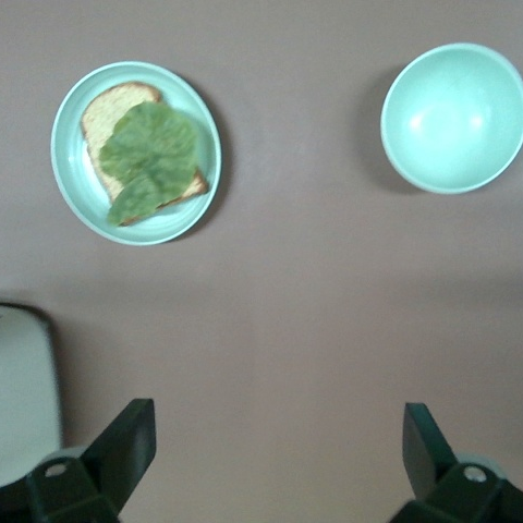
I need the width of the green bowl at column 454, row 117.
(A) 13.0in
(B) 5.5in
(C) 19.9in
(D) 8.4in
B
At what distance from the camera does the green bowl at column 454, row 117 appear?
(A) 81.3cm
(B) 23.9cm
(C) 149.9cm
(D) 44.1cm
D
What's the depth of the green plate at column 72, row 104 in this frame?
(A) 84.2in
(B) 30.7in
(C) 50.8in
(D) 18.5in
D
